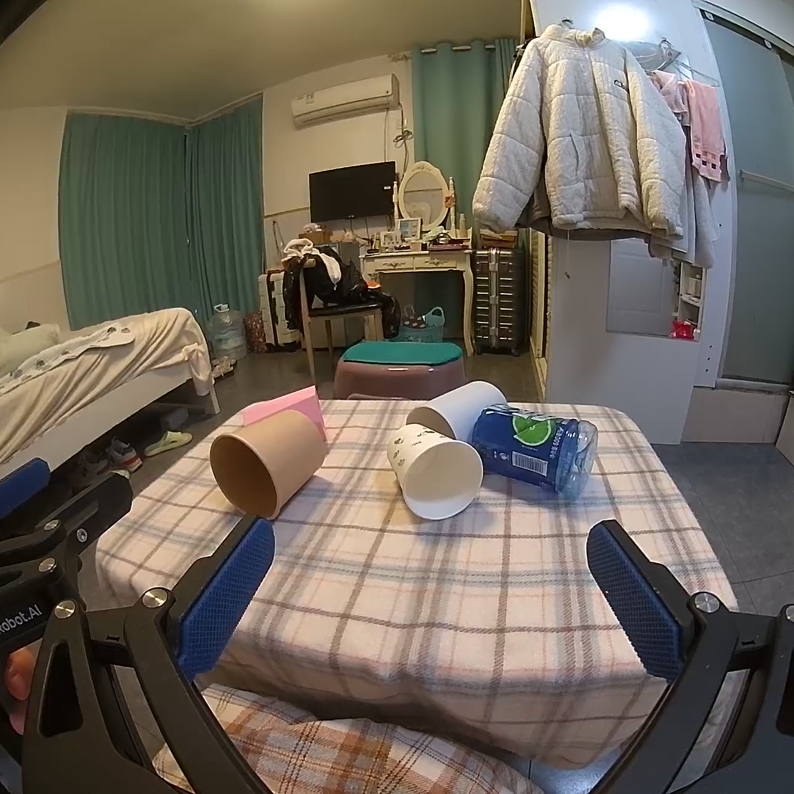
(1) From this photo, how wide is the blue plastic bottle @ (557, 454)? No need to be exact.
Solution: approximately 6 centimetres
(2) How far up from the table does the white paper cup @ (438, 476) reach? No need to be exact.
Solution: approximately 7 centimetres
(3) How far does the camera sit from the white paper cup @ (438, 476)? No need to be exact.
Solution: approximately 31 centimetres
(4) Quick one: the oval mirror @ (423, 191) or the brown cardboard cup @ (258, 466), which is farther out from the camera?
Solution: the oval mirror
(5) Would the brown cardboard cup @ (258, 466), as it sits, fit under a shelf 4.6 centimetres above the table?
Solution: no
